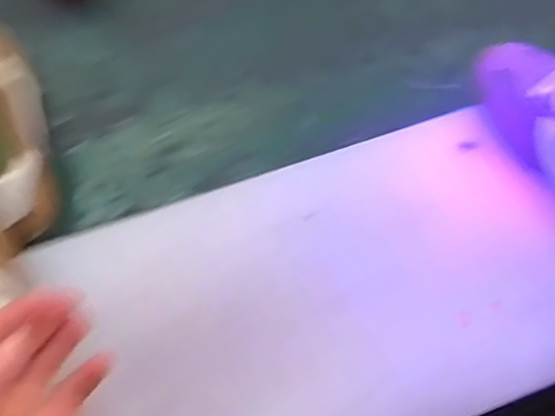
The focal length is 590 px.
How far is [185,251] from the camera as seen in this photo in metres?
0.50

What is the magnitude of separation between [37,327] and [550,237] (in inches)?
14.12

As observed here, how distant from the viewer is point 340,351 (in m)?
0.49

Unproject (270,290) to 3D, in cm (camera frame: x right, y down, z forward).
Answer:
(-0.4, 6.8, 50.4)

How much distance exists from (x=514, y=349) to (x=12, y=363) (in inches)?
13.13

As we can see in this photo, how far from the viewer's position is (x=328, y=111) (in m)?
0.60

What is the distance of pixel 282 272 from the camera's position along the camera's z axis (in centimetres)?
50.4

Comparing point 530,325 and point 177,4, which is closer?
point 530,325

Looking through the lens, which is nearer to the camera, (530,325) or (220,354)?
(530,325)

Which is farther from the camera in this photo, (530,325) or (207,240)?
(207,240)

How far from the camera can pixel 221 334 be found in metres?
0.49

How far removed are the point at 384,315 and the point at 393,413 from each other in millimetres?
76

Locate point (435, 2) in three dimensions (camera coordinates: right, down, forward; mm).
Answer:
(184, -241, 664)

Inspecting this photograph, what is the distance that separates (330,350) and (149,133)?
0.28 metres

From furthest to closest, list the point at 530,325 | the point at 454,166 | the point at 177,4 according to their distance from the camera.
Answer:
the point at 177,4 > the point at 454,166 > the point at 530,325

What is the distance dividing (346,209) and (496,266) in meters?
0.13

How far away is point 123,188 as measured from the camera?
0.60 metres

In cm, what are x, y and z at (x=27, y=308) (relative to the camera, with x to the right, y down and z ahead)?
(-13.6, 5.5, 36.2)

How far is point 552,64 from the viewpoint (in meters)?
0.47

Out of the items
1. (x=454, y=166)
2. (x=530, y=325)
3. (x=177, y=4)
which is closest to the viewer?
(x=530, y=325)

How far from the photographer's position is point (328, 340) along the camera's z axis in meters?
0.49

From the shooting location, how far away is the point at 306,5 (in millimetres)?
769

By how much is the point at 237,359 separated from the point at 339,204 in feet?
0.49
